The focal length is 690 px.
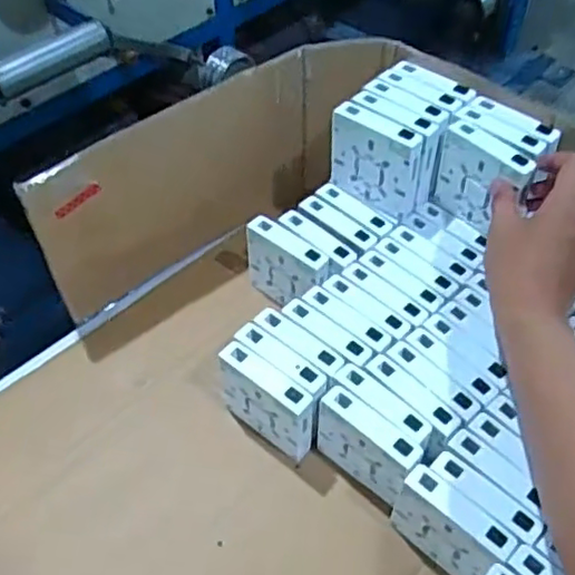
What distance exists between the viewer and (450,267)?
0.616 metres

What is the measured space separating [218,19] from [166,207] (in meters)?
1.011

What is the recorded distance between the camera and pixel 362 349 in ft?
1.844

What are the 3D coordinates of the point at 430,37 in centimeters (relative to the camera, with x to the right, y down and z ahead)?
(45.0, -78.6, 217.8)

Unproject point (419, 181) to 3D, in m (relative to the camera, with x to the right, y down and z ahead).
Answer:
(0.122, -0.098, 0.637)

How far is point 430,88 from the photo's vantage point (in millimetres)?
638

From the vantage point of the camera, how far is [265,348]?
1.848 ft

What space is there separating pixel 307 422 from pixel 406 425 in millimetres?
82

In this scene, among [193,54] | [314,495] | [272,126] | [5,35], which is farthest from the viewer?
[193,54]

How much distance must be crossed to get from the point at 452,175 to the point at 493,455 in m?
0.260

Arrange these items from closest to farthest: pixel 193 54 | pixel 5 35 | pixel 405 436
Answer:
pixel 405 436
pixel 5 35
pixel 193 54

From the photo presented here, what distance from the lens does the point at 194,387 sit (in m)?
0.645

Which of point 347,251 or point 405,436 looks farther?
point 347,251

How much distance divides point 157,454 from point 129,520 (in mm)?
60

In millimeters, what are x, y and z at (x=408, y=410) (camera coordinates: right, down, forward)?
(93, 95, 528)

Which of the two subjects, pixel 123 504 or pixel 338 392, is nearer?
pixel 338 392

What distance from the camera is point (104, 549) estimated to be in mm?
572

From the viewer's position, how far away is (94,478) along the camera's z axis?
0.601 m

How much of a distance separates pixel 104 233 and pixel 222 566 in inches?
12.18

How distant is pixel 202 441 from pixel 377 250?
233 millimetres

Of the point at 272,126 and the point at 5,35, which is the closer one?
the point at 272,126

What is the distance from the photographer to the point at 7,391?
63.4cm

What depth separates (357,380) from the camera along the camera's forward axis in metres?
0.544
